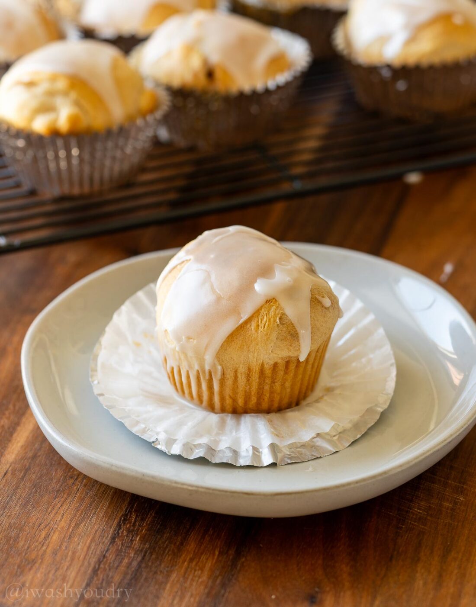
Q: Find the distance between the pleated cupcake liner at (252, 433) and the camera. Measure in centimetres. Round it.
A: roughly 39cm
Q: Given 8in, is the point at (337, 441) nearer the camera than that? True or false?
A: false
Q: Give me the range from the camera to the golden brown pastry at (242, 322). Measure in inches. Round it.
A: roughly 15in
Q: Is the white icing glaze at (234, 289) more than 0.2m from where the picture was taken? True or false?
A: true
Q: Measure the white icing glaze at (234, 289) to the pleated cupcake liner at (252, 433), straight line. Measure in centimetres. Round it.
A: roughly 5cm
